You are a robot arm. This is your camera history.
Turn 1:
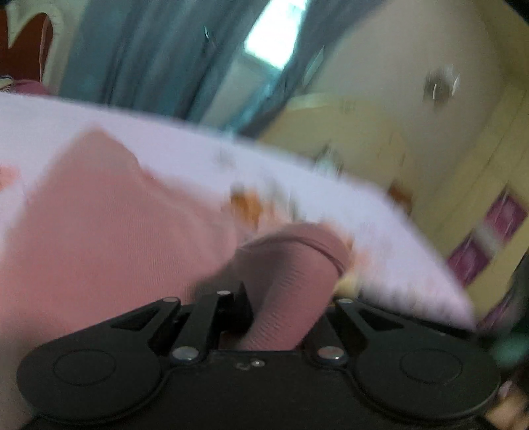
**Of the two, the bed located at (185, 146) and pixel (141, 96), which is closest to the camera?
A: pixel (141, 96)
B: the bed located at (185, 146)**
B

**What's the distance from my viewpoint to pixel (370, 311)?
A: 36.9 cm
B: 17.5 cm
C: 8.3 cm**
C

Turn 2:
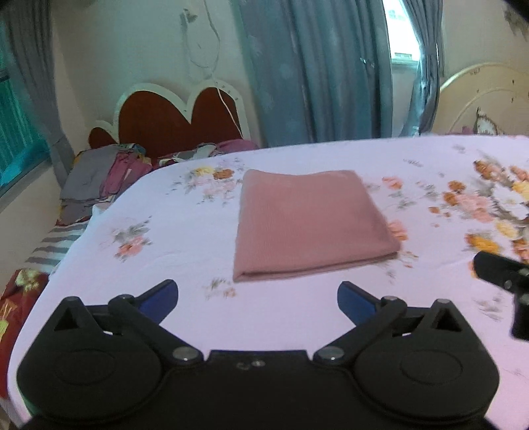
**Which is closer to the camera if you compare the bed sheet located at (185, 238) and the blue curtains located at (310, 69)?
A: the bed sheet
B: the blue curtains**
A

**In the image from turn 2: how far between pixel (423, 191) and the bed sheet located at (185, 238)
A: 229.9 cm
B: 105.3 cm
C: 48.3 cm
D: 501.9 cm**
C

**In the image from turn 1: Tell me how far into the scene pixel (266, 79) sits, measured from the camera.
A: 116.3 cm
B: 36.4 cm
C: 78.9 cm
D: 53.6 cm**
A

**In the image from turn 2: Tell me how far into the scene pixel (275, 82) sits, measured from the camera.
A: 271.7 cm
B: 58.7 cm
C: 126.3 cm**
C

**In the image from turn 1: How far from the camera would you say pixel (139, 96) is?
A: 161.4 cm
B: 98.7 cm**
B

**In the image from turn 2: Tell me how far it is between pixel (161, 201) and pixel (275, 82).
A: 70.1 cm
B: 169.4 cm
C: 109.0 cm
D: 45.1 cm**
C

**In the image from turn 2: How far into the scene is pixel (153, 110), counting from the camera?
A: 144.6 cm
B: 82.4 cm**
A

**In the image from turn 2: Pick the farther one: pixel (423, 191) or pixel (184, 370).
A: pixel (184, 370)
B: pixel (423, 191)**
B

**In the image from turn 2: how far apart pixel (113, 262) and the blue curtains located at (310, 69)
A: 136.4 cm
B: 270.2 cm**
A

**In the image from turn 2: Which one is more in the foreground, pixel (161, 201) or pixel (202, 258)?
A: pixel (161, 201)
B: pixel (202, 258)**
B

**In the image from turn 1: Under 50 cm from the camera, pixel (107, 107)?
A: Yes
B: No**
B

